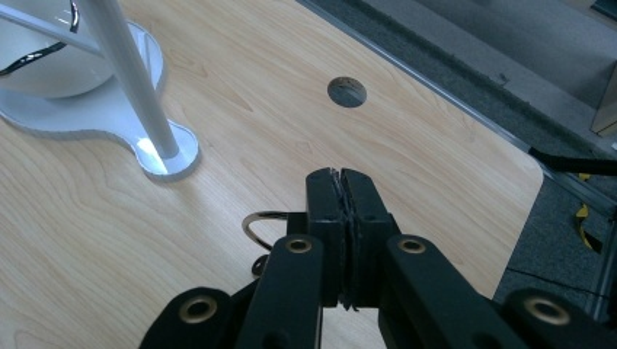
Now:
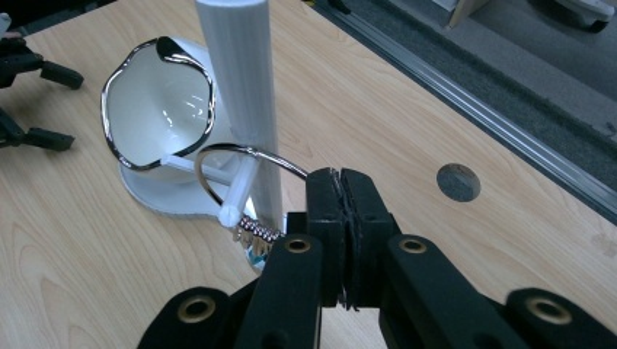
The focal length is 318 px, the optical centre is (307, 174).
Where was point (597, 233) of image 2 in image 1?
[461, 125]
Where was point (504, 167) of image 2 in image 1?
[387, 78]
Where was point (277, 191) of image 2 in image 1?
[132, 53]
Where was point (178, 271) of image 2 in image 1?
[66, 187]
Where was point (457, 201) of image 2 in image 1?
[346, 107]
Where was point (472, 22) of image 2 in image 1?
out of view
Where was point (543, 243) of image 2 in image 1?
[419, 136]
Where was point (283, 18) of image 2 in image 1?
out of view
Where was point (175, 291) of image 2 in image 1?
[64, 206]
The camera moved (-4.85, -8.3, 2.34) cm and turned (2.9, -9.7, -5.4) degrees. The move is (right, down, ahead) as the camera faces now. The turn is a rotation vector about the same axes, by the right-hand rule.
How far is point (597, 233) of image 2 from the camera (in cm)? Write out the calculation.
Match in image 1: (461, 125)
Lens distortion: small
With the camera's turn undone = (461, 125) rotated by (-2.9, 9.7, 5.4) degrees = (537, 156)
Shift in y = 156 − 233 = -77 px
Pixels from centre = 156 − 174 = -18 px
Depth = (focal length × move down − pixels from centre × move ahead) ÷ shift = (318 × (-8.3) − (-18) × 2.34) ÷ (-77) = (-2639.4 − (-42.12)) ÷ (-77) = -2597.28 ÷ (-77) = 33.7 cm
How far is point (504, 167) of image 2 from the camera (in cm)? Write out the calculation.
Match in image 1: (387, 78)
Lens distortion: small
With the camera's turn undone = (387, 78) rotated by (-2.9, 9.7, 5.4) degrees = (454, 101)
Shift in y = 101 − 167 = -66 px
Pixels from centre = 101 − 174 = -73 px
Depth = (focal length × move down − pixels from centre × move ahead) ÷ shift = (318 × (-8.3) − (-73) × 2.34) ÷ (-66) = (-2639.4 − (-170.82)) ÷ (-66) = -2468.58 ÷ (-66) = 37.4 cm
